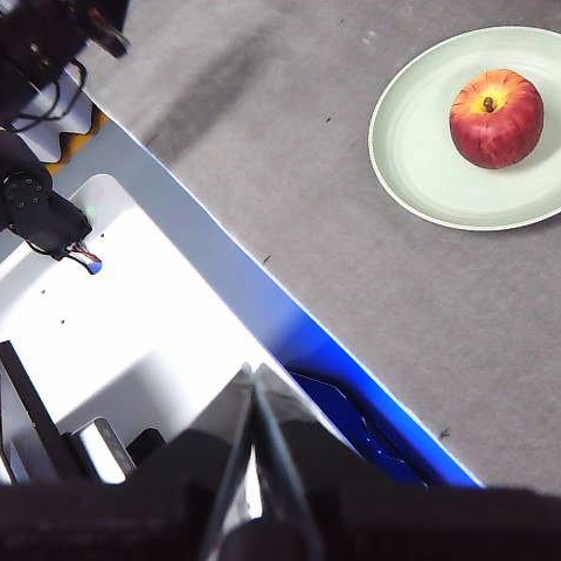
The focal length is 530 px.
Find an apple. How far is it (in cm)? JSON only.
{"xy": [496, 117], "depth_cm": 40.1}
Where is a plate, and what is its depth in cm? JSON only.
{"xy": [421, 140], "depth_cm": 49.2}
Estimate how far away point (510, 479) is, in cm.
37.9
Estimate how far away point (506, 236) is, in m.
0.44
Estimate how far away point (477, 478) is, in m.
0.39
